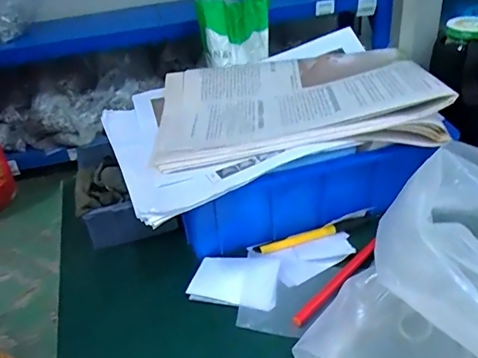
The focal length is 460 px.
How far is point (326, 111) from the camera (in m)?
0.465
